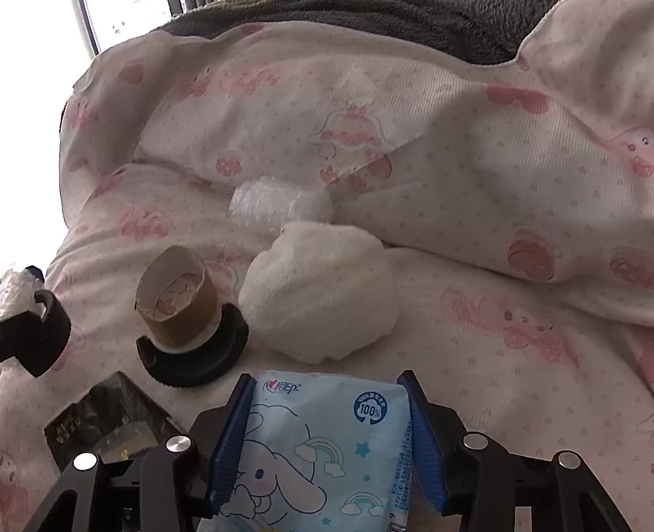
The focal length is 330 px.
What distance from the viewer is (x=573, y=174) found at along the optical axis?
12.0 centimetres

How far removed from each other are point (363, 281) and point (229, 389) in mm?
75

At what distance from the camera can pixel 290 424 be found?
0.305ft

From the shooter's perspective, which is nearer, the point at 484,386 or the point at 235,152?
the point at 484,386

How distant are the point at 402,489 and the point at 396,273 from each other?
0.12 m

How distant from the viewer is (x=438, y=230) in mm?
175

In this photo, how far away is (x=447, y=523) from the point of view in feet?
0.27

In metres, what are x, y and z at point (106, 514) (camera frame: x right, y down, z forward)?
(-0.052, 0.057, 0.048)

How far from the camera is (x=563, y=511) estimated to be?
0.139 ft

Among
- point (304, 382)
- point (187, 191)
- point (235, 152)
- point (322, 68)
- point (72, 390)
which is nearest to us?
point (304, 382)

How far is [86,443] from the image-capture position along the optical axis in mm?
94

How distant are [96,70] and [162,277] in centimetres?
30.0

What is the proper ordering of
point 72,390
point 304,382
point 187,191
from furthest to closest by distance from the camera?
point 187,191, point 72,390, point 304,382

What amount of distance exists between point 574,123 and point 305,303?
0.16 metres

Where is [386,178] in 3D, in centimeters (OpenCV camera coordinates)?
(3.3, -4.8, 17.8)

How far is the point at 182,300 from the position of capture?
0.18m

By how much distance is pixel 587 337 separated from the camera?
13.4cm

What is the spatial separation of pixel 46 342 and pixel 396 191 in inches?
7.92

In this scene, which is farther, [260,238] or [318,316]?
[260,238]

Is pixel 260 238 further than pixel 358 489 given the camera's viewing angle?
Yes

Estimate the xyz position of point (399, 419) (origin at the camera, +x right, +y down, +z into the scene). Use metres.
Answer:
(0.022, 0.047, 0.093)

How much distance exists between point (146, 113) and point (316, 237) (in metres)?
0.31

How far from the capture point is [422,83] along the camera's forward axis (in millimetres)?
166
